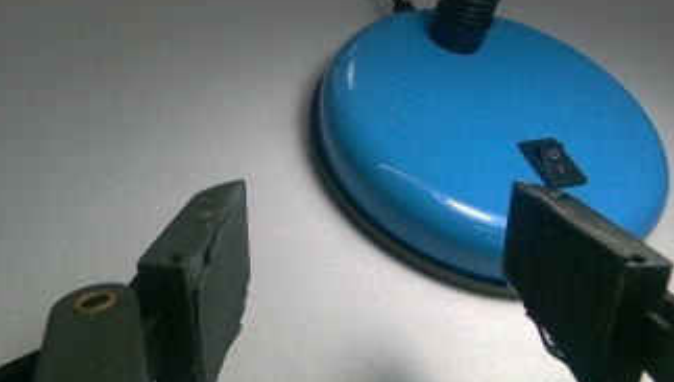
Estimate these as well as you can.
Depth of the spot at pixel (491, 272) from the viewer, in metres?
Depth: 0.140m.
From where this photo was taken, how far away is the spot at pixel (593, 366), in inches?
Its depth is about 2.9in.
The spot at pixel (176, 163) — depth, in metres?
It's 0.160m away.
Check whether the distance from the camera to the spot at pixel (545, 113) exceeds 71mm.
Yes
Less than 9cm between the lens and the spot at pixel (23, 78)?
No
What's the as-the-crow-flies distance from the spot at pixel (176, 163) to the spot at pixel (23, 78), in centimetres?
I'd say 7.5cm.
